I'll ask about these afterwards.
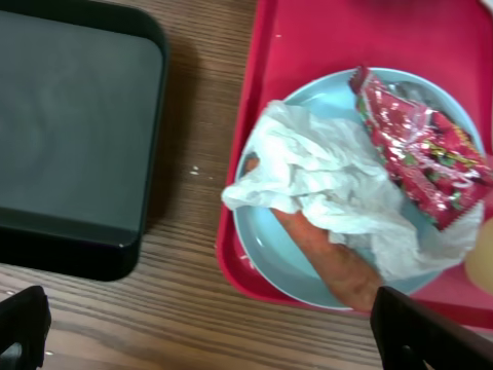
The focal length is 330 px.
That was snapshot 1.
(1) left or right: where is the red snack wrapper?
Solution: Right
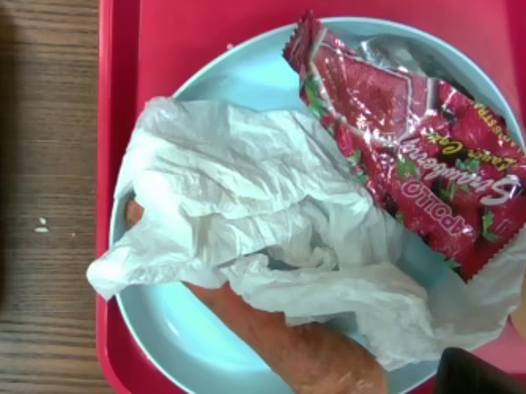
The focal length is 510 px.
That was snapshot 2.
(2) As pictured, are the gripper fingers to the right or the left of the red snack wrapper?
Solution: Left
